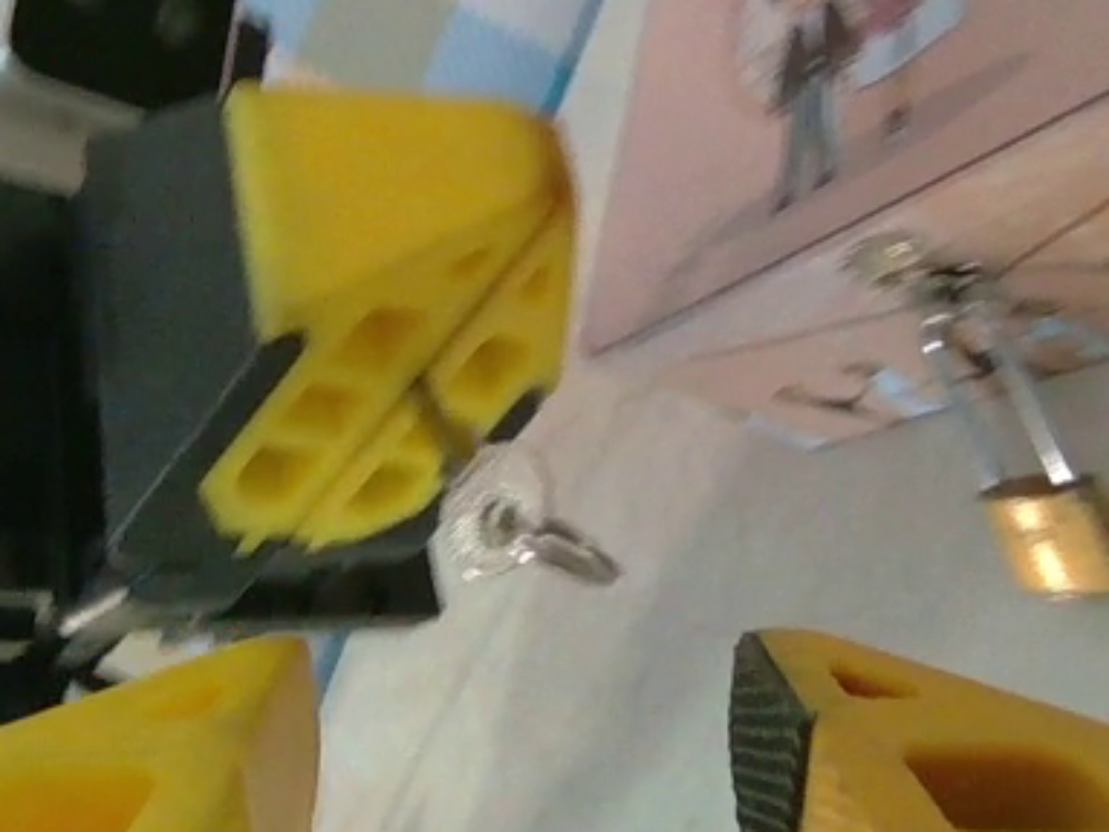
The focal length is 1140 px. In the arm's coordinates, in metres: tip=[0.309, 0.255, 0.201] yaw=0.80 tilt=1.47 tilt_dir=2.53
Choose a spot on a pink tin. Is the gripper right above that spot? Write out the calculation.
Pink tin: pixel (1041, 33)
Spot straight below the gripper: right of the image
Gap right in the image ≈ 0.043 m (as if seen from straight overhead; perspective puts the point's pixel left of the landing spot)
Gap up in the image ≈ 0.154 m
Image right, in the arm's axes = (cos(yaw), sin(yaw)) = (cos(0.80), sin(0.80)) = (0.697, 0.717)
Image up, in the arm's axes = (-sin(yaw), cos(yaw)) = (-0.717, 0.697)
Move = gap right × image right + gap up × image up = 0.043 × (0.697, 0.717) + 0.154 × (-0.717, 0.697) = (-0.080, 0.138) m
New position = tip + move = (0.309, 0.255) + (-0.080, 0.138) = (0.229, 0.393) m
Distance to move = √((-0.080)² + 0.138²) = 0.160 m
Lined up (within 0.02 m)? 0.160 ≥ 0.02, so no
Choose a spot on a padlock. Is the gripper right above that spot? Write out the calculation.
Padlock: pixel (1041, 538)
Spot straight below the gripper: right of the image
Gap right in the image ≈ -0.039 m
Gap up in the image ≈ 0.115 m
Image right, in the arm's axes = (cos(yaw), sin(yaw)) = (cos(0.80), sin(0.80)) = (0.697, 0.717)
Image up, in the arm's axes = (-sin(yaw), cos(yaw)) = (-0.717, 0.697)
Move = gap right × image right + gap up × image up = -0.039 × (0.697, 0.717) + 0.115 × (-0.717, 0.697) = (-0.110, 0.052) m
New position = tip + move = (0.309, 0.255) + (-0.110, 0.052) = (0.199, 0.307) m
Distance to move = √((-0.110)² + 0.052²) = 0.122 m
Lined up (within 0.02 m)? 0.122 ≥ 0.02, so no
